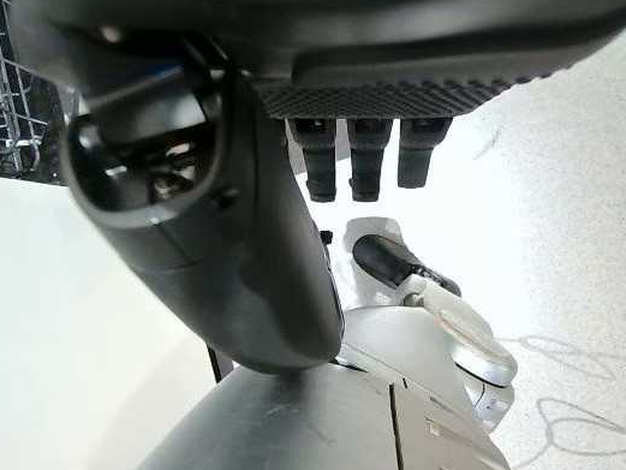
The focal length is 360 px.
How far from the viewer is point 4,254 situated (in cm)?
40.9

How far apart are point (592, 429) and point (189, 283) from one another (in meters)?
0.791

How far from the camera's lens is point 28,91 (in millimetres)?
574

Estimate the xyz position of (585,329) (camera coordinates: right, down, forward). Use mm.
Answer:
(461, 160, 577)

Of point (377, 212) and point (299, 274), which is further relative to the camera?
point (377, 212)

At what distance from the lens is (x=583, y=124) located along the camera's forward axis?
23.31 inches

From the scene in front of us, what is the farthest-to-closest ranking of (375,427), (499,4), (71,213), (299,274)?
(71,213) > (375,427) > (299,274) > (499,4)

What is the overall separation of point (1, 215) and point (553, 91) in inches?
31.24

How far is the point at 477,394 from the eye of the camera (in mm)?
253

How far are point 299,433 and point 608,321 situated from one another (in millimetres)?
701

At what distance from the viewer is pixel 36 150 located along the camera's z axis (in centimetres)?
57.7

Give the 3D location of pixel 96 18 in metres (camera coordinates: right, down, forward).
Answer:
(-0.023, -0.023, 0.043)

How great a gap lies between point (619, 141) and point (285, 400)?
28.53 inches

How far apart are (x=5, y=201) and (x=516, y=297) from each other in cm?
73.4

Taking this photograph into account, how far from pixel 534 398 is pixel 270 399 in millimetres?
688

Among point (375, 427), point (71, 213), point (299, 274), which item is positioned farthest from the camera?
point (71, 213)

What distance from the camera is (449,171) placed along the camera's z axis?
2.115 ft

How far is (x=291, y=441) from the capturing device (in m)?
0.080

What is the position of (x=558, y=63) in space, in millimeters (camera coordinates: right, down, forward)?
(34, -24, 51)

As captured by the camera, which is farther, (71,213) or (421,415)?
(71,213)

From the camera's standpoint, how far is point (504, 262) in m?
0.613

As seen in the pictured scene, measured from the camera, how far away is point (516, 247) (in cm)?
60.8

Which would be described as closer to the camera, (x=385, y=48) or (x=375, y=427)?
(x=385, y=48)
